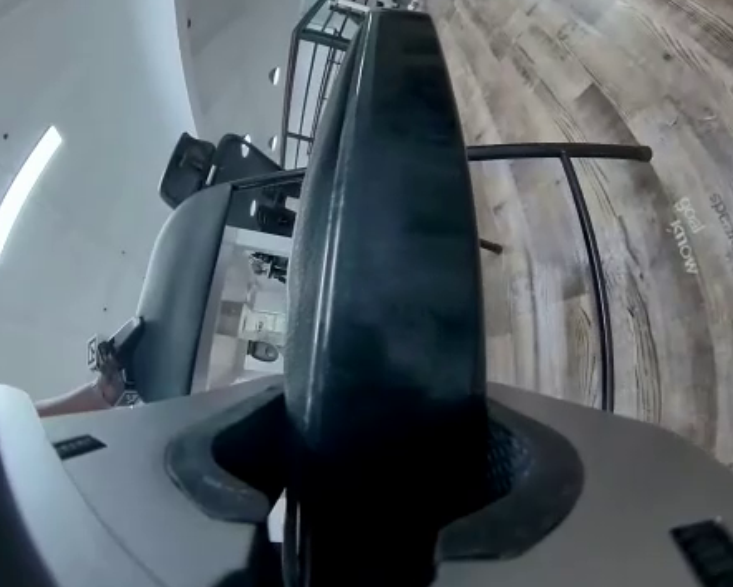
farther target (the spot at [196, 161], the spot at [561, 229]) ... spot at [196, 161]
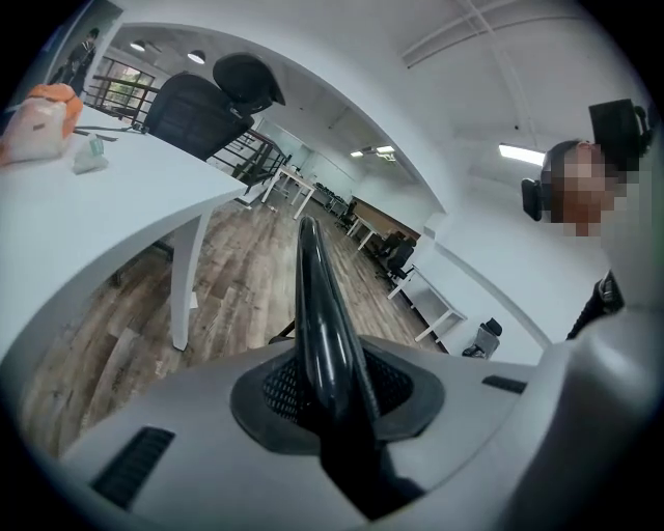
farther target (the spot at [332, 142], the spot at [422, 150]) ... spot at [332, 142]
